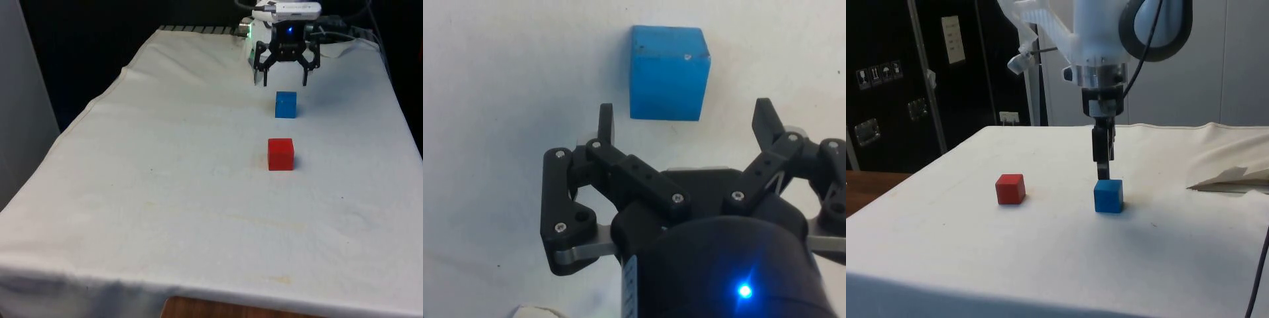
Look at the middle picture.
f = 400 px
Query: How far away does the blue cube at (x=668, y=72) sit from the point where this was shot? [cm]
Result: 26.4 cm.
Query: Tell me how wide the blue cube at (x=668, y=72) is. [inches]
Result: 2.0 in.
